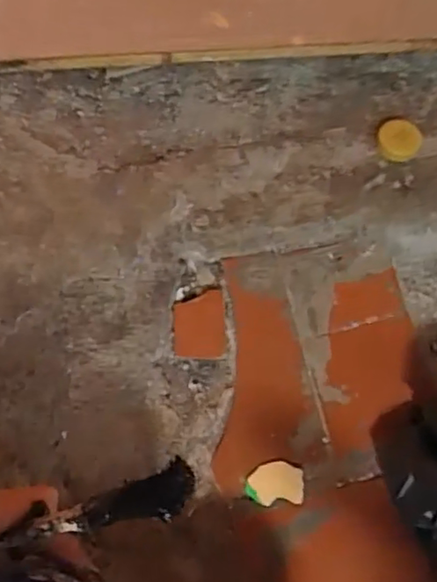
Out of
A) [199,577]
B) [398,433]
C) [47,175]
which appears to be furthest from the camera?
[47,175]

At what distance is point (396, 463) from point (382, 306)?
136 mm

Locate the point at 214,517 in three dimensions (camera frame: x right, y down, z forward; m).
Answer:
(-0.003, 0.180, 0.459)

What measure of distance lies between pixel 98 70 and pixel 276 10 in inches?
7.05

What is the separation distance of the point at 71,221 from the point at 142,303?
0.099 meters

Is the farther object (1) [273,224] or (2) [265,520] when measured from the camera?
(1) [273,224]

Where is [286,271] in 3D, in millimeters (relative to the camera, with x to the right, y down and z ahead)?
(60, -16, 534)

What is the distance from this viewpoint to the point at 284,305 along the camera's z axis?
52.3 cm

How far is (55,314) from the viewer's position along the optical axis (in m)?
0.494

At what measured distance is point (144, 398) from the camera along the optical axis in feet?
1.591

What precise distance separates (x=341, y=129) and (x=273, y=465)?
325 mm

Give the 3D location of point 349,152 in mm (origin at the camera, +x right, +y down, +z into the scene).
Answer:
(122, -130, 577)

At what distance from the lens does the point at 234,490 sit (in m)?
0.468

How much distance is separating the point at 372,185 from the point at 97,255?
0.850ft

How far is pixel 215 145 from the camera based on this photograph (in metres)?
0.575

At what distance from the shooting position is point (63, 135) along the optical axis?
555 mm

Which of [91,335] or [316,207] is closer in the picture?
[91,335]

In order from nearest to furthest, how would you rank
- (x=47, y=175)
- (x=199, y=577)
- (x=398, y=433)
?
1. (x=199, y=577)
2. (x=398, y=433)
3. (x=47, y=175)

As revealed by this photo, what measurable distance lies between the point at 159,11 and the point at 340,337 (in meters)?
0.355

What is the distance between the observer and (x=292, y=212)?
21.63 inches

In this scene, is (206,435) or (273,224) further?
(273,224)

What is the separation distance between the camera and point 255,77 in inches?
23.66

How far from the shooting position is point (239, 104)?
0.592 metres
